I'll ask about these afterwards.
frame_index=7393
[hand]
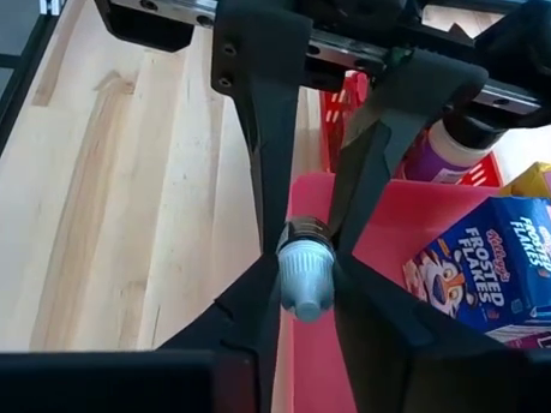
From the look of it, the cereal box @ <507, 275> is 0.216 m from the camera.
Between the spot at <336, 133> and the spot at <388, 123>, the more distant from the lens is the spot at <336, 133>.
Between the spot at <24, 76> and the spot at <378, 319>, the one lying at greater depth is the spot at <24, 76>.
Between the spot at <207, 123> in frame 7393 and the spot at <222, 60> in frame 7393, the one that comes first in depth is the spot at <222, 60> in frame 7393.
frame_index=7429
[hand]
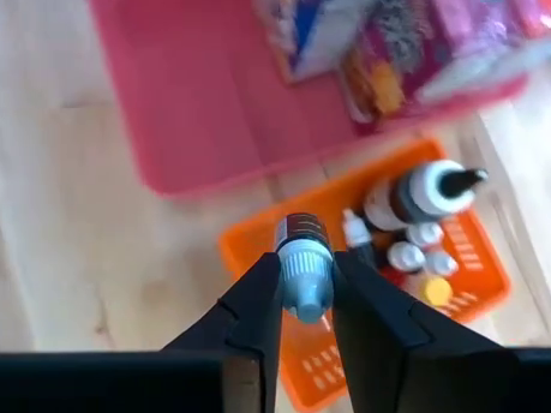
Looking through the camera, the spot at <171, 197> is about 0.273 m away.
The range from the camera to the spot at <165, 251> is 0.269 m.
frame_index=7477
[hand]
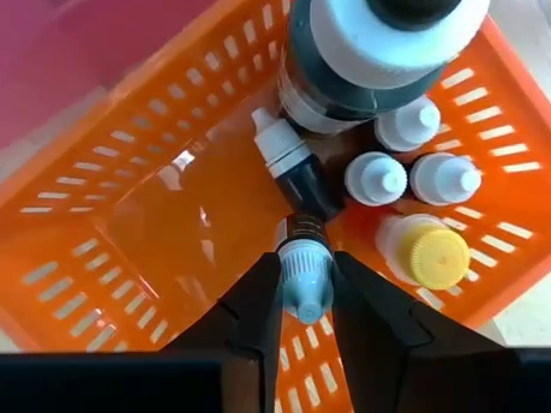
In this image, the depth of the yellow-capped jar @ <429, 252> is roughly 0.098 m.
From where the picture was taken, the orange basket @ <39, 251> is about 0.125 m away.
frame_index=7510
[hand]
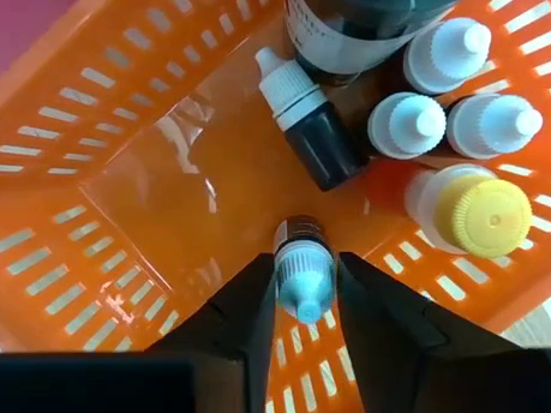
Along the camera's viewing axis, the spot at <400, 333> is 0.066 m out.
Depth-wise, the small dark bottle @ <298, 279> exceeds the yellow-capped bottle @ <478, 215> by 0.022 m.
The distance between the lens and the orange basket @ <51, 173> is 0.120 m.
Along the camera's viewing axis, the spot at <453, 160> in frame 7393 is 0.303 m out.
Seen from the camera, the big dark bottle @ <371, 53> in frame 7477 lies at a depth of 0.062 m.
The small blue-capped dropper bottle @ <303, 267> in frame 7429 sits 0.102 m from the camera.
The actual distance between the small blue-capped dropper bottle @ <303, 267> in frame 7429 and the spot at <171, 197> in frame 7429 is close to 0.190 m.
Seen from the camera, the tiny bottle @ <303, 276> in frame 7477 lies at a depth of 0.099 m.
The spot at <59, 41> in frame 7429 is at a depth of 0.278 m.
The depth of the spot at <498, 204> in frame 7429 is 0.311 m.
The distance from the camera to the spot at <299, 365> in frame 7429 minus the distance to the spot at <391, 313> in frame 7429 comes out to 0.185 m.
